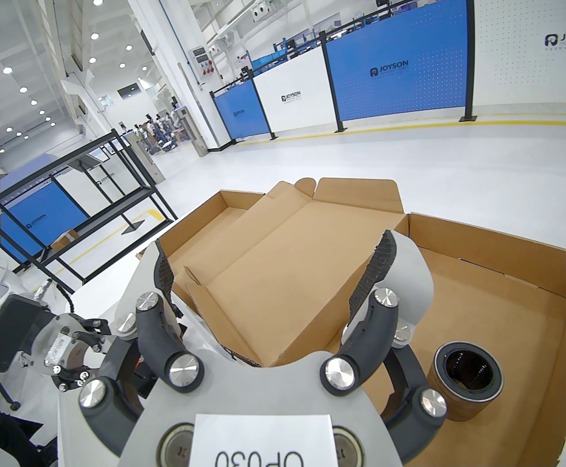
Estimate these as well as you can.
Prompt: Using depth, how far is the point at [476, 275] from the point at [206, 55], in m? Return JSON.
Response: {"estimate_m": 5.283}

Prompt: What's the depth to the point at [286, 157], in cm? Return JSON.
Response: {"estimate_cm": 277.9}

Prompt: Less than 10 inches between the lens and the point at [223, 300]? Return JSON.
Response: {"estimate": false}

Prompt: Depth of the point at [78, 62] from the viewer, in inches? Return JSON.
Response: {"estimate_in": 185.3}

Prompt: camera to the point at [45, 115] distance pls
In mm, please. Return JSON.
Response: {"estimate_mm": 5050}

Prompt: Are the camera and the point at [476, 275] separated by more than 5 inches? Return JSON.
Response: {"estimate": true}

